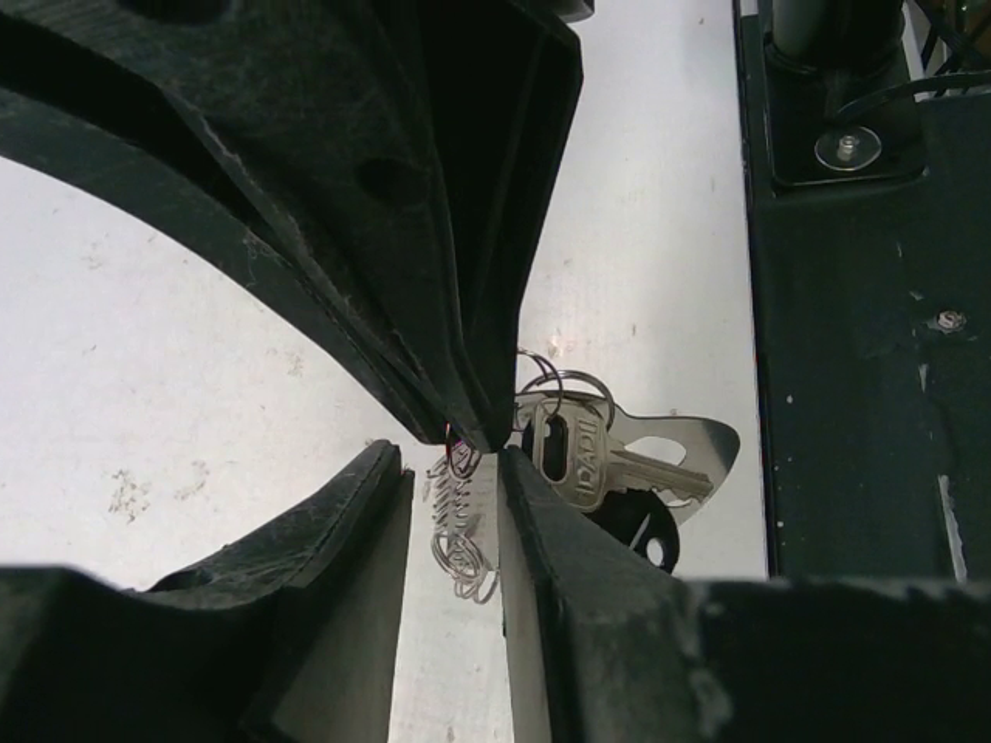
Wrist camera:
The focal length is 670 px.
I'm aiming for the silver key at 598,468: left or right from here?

For the silver key at 598,468, it's right.

